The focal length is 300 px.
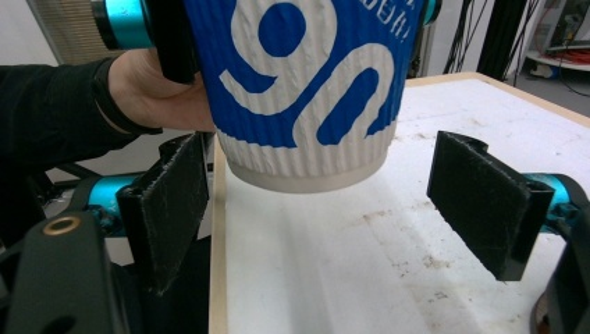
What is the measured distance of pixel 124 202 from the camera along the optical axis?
70 millimetres

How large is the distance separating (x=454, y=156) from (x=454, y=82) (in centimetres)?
59.5

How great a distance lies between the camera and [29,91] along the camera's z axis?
0.275 m

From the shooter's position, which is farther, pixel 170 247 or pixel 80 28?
pixel 80 28

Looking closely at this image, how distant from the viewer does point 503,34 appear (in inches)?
48.38

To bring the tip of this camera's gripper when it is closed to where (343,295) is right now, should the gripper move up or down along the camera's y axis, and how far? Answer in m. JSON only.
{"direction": "down", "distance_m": 0.092}

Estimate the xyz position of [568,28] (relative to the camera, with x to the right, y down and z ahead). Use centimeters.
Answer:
(223.8, -113.5, 245.6)

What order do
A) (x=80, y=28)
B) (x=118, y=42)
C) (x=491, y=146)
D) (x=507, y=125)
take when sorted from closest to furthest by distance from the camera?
1. (x=118, y=42)
2. (x=491, y=146)
3. (x=507, y=125)
4. (x=80, y=28)

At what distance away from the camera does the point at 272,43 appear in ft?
0.206

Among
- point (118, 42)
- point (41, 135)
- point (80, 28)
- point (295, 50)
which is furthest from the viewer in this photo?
point (80, 28)

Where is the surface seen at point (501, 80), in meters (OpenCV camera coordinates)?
(0.918, -0.388, 1.325)

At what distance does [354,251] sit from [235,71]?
9.20 inches

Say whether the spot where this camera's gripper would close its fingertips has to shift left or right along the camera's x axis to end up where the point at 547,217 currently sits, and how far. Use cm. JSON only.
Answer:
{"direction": "right", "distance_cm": 5.6}

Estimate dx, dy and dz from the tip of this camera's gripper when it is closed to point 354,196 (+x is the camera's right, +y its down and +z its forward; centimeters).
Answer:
(5.7, 2.4, 21.9)

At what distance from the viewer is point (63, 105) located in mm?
262

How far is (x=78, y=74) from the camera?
25.0 cm

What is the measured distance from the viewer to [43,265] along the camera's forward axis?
0.055m

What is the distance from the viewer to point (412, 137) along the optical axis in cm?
43.0

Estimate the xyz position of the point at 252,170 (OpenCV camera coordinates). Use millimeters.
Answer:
(-12, 1, 86)

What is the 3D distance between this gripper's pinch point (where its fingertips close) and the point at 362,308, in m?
0.155

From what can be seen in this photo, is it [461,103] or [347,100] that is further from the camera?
[461,103]

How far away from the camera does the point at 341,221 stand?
0.301 m

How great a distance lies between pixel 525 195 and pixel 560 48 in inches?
129.09

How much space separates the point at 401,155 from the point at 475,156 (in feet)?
1.044

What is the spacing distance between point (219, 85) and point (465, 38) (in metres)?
1.389

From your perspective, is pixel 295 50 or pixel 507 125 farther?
pixel 507 125

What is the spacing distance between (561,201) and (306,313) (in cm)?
18.9
